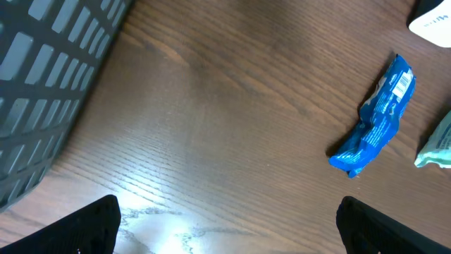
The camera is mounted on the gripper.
As far as I can tell, the small barcode is 31 cm from the camera.
The physical length of the blue packet @ [382, 109] comes to roughly 16 cm.
The estimated distance from the green packet @ [434, 154] to the blue packet @ [382, 109] is 13 cm.
